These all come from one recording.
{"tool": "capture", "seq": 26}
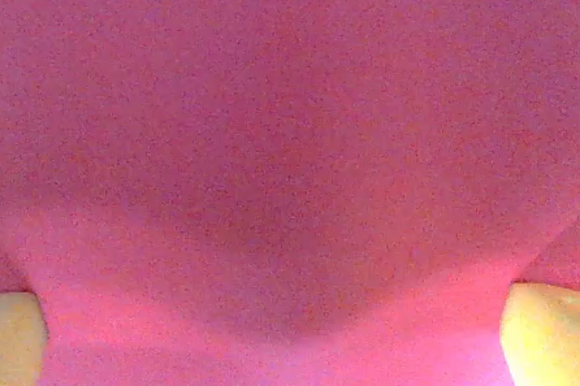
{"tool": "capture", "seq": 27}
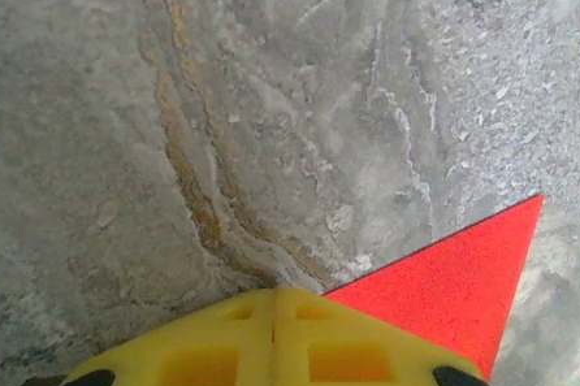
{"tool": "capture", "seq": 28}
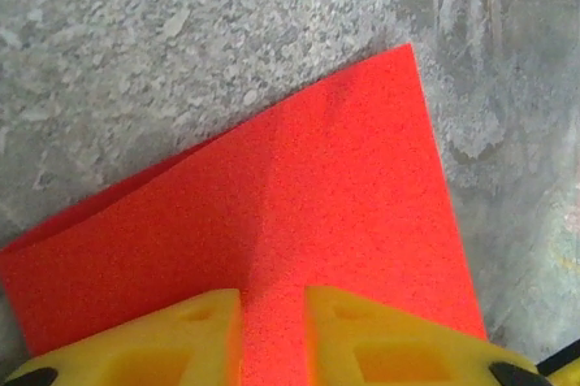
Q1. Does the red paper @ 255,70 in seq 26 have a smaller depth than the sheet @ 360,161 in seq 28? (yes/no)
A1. yes

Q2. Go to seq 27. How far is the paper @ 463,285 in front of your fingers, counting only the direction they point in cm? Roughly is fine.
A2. 3

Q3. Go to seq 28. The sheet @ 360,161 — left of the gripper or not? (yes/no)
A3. no

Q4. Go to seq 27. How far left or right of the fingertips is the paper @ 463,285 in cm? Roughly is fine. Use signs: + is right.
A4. +5

